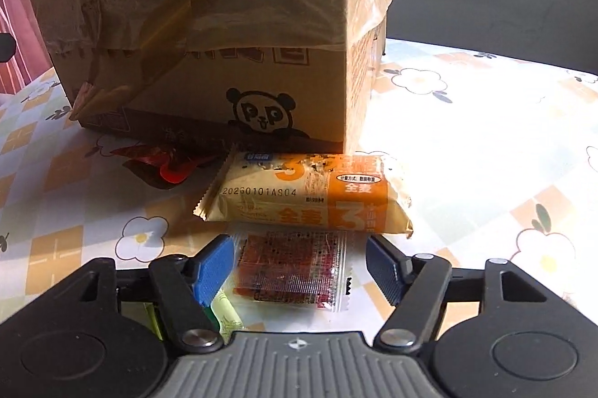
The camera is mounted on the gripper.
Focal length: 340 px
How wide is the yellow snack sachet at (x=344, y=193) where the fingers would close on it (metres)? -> Probably around 0.043m.
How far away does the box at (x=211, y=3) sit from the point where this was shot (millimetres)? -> Depth: 164mm.
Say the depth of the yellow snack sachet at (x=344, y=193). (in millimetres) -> I'd estimate 181mm.
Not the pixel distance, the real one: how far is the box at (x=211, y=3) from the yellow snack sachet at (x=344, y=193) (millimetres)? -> Best guess: 126mm.
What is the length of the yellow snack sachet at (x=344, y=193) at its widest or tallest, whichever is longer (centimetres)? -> Somewhere around 12.0cm.
